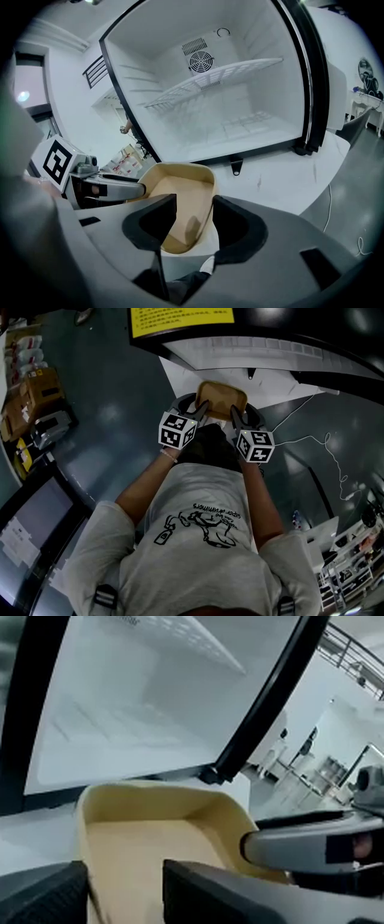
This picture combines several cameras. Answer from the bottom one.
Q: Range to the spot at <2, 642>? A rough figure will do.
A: 0.09 meters
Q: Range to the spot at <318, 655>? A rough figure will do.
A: 3.42 meters
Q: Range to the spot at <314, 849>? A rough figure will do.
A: 0.15 meters
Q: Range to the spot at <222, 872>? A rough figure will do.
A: 0.09 meters
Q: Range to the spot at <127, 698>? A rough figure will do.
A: 0.42 meters
